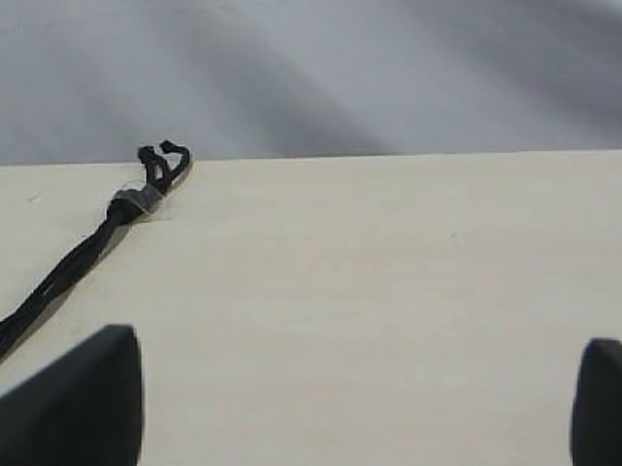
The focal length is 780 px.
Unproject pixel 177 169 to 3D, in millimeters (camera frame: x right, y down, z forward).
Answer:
(-124, -60, 734)

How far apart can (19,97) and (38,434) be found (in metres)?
0.986

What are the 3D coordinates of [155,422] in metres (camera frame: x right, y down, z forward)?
(-0.085, 0.103, 0.440)

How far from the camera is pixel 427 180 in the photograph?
668mm

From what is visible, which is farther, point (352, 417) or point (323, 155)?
point (323, 155)

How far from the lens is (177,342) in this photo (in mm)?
504

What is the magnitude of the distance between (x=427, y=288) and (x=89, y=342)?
0.424 metres

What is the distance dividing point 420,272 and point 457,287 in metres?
0.031

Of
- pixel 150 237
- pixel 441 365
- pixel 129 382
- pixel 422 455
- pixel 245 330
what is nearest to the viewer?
pixel 129 382

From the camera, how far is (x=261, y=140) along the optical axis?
3.204ft

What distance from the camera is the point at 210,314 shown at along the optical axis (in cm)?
52.6

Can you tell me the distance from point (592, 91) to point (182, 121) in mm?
492

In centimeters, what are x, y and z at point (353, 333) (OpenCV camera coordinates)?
(2.7, 6.2, 48.7)

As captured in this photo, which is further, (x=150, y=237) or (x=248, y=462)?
(x=150, y=237)

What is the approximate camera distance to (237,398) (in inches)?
17.63

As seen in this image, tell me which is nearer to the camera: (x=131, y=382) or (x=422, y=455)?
(x=131, y=382)

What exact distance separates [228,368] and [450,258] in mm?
176

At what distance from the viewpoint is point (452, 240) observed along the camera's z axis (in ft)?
1.871

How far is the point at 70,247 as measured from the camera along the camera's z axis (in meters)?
0.641

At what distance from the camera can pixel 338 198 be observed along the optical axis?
2.161 ft

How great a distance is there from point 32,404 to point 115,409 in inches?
0.73

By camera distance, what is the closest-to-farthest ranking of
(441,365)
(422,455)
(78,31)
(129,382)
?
(129,382)
(422,455)
(441,365)
(78,31)

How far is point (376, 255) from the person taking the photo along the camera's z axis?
1.858 ft
